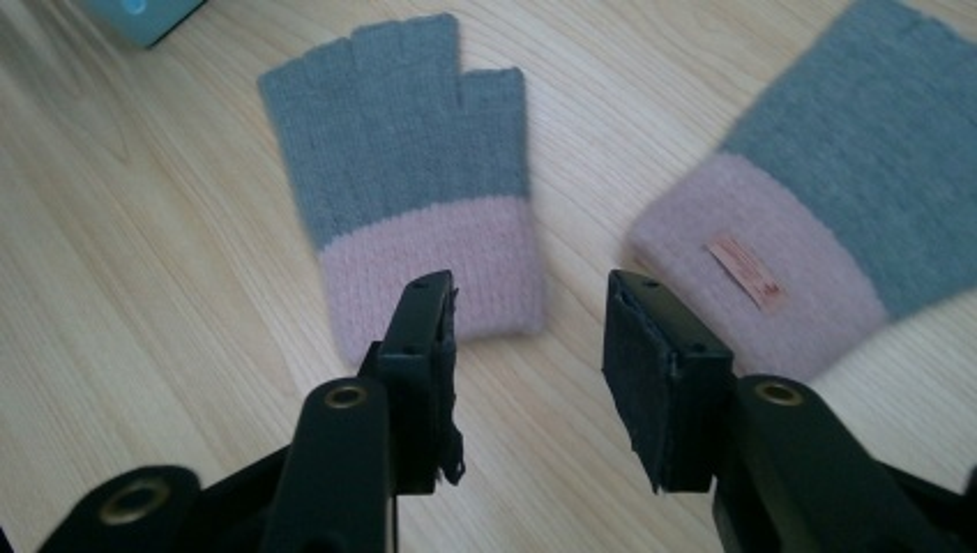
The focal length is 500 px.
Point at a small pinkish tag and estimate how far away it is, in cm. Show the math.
Location: (738, 259)
Edges: (717, 236), (778, 305)
Apparent span = √((778 - 717)² + (305 - 236)²) = 92 px
Actual span ≈ 3.0 cm
Depth = focal length × actual span / apparent span = 500 × 3.0 / 92 = 16.3 cm
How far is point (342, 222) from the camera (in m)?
0.200
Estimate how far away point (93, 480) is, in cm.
19.8
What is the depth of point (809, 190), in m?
0.180
